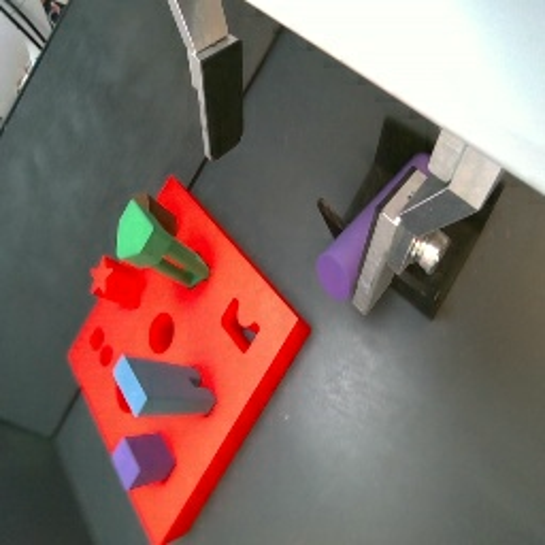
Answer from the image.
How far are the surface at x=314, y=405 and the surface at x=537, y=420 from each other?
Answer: 19.0 cm
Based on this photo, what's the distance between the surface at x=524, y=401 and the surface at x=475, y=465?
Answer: 5.8 cm
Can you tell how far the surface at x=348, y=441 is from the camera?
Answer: 32.8 cm
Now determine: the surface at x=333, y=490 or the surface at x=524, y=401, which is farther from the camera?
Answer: the surface at x=333, y=490
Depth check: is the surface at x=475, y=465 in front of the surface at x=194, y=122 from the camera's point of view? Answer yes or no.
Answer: yes
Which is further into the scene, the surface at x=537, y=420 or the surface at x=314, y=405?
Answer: the surface at x=314, y=405
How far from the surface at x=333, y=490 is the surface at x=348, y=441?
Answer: 3.8 cm
